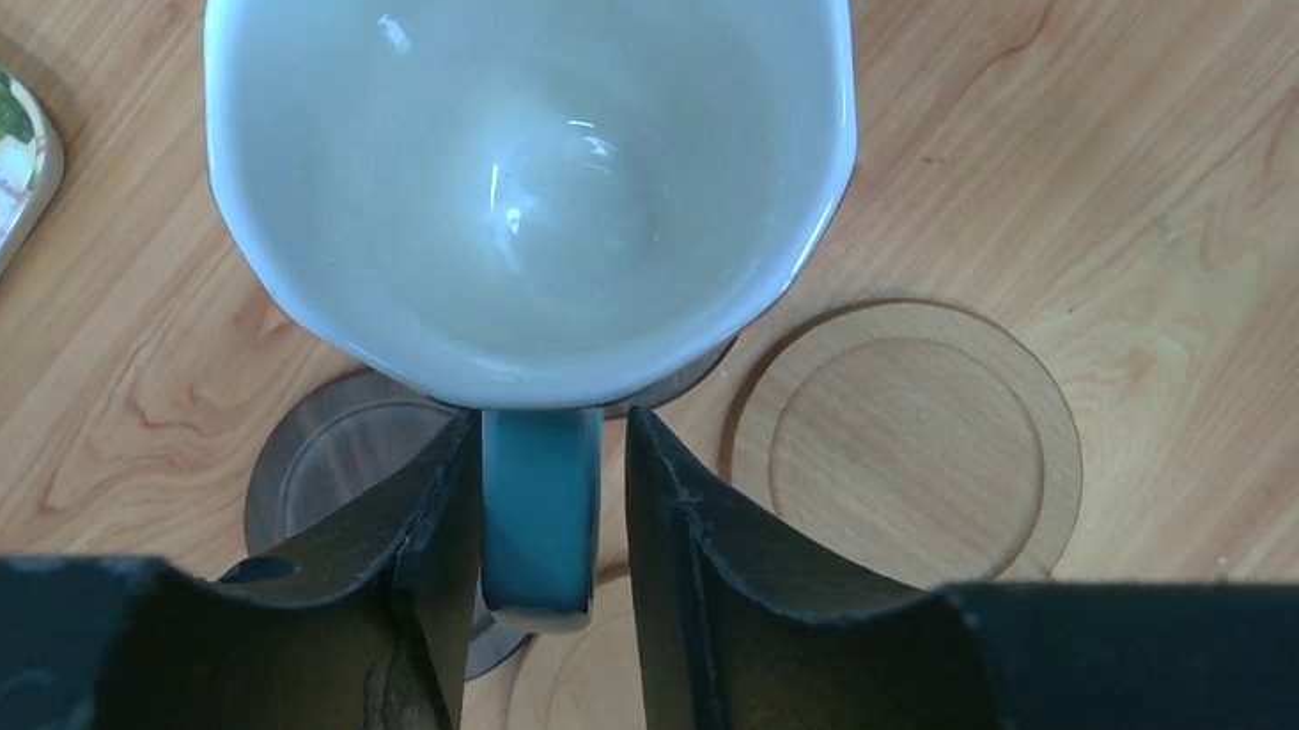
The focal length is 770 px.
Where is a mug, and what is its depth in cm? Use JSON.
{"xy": [528, 82], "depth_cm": 11.9}
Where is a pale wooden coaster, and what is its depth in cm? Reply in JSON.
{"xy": [904, 450], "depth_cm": 20.3}
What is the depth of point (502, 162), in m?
0.123
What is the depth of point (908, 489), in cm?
20.3
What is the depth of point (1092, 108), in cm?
20.0
